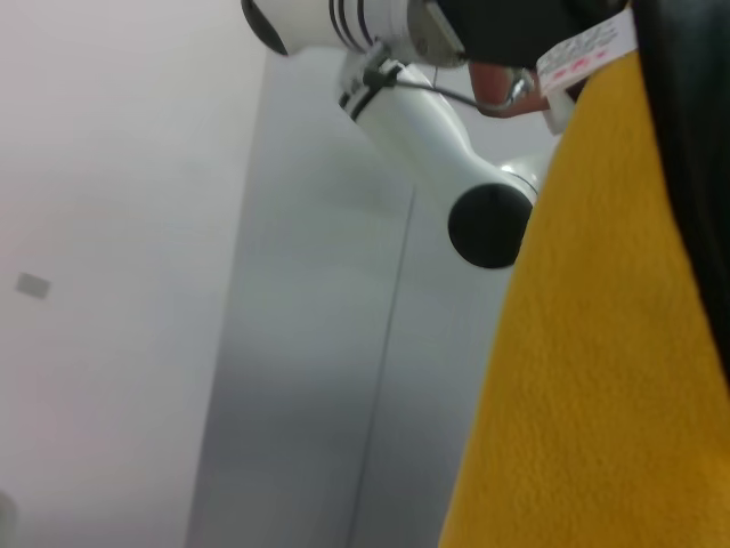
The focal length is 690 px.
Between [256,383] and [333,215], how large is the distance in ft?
1.11

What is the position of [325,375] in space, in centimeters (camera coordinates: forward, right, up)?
(129.0, -5.9, -18.1)

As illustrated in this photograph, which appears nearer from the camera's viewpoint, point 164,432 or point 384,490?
point 164,432

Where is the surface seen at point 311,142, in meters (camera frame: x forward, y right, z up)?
(1.282, -0.083, 0.251)

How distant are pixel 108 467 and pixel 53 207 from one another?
0.28 m

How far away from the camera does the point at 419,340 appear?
4.453 feet

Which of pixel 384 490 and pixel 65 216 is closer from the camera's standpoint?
pixel 65 216

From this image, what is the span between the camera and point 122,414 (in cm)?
73.9

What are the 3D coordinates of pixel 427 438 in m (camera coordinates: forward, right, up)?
(1.382, 0.139, -0.320)

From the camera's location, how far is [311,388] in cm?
128.2

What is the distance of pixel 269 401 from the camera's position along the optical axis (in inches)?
49.31

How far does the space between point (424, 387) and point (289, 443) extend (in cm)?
28.8

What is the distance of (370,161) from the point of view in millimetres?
1317

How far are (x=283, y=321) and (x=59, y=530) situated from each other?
0.58 m

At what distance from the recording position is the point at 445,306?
1.37 meters

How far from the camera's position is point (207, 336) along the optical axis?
76.9cm

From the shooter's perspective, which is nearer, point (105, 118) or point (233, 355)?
point (105, 118)

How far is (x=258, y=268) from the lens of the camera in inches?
48.70

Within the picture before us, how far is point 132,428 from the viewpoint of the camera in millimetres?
746

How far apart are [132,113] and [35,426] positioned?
329 millimetres

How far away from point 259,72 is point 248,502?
808 mm
